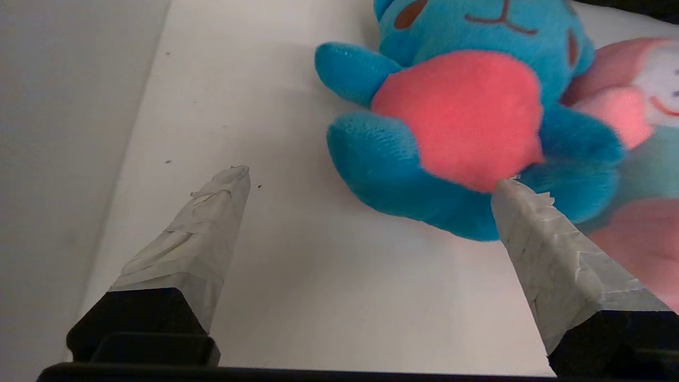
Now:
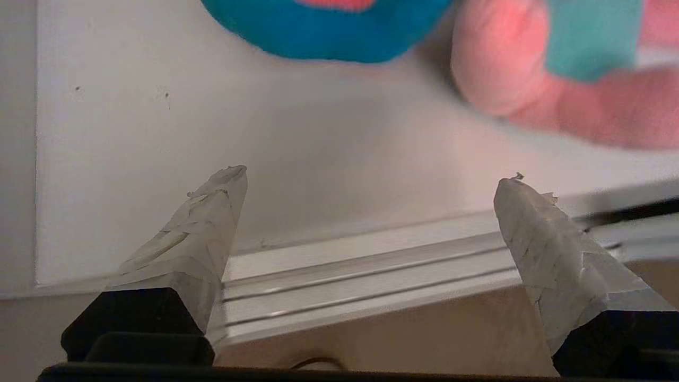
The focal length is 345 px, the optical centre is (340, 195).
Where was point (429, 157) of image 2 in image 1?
[515, 309]
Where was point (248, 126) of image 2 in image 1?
[335, 242]
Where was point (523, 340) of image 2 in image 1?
out of view
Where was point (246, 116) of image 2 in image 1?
[334, 232]
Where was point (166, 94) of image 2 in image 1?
[255, 193]
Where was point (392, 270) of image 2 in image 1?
out of view
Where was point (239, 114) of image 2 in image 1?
[327, 227]
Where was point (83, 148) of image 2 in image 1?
[157, 235]
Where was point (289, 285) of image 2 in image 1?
out of view
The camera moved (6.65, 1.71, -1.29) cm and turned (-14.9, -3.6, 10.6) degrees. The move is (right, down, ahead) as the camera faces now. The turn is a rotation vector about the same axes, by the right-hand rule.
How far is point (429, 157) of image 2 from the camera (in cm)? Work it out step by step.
Same point in image 1: (515, 309)
Lens distortion: small
Without the rotation = (515, 309) rotated by (14.9, 3.6, -10.6) degrees = (546, 183)
Shift in x = 546 - 429 = 117 px
Pixels from centre = 546 - 340 = 206 px
Depth = (focal length × move right - pixels from centre × move ahead) / shift = (345 × 6.65 - 206 × (-1.29)) / 117 = (2294.25 - (-265.74)) / 117 = 2559.99 / 117 = 21.9 cm
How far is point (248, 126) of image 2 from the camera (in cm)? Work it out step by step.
Same point in image 1: (335, 242)
Lens distortion: small
Without the rotation = (335, 242) rotated by (14.9, 3.6, -10.6) degrees = (357, 150)
Shift in x = 357 - 248 = 109 px
Pixels from centre = 357 - 340 = 17 px
Depth = (focal length × move right - pixels from centre × move ahead) / shift = (345 × 6.65 - 17 × (-1.29)) / 109 = (2294.25 - (-21.93)) / 109 = 2316.18 / 109 = 21.2 cm
